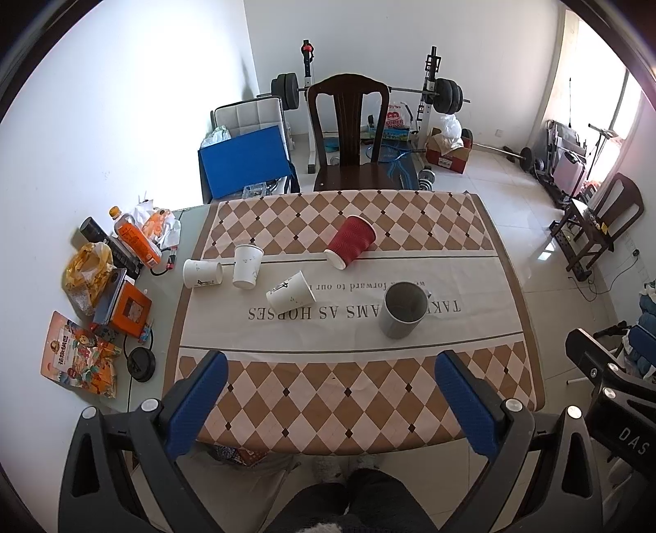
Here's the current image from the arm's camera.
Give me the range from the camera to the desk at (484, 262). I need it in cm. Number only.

58.8

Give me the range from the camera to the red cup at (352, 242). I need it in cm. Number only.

56.0

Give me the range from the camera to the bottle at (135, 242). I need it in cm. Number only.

53.8

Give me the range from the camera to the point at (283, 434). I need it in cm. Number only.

41.1

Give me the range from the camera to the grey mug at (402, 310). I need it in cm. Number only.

49.9

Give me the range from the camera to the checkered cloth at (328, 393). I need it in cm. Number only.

45.2

